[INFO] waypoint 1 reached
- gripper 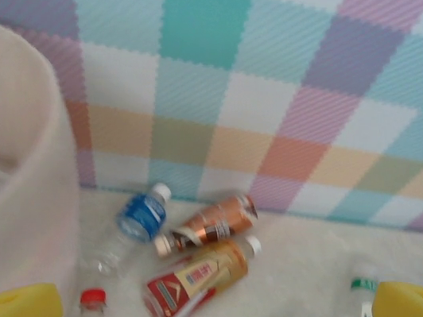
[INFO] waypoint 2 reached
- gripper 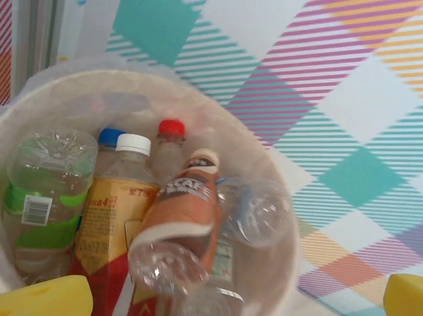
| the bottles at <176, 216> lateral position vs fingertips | left 1.6in |
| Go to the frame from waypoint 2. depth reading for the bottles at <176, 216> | 8.0in |
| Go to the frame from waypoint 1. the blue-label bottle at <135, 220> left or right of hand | left |
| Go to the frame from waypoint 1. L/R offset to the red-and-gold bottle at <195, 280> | left 1.0in |
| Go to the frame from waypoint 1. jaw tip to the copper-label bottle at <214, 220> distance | 15.1in |
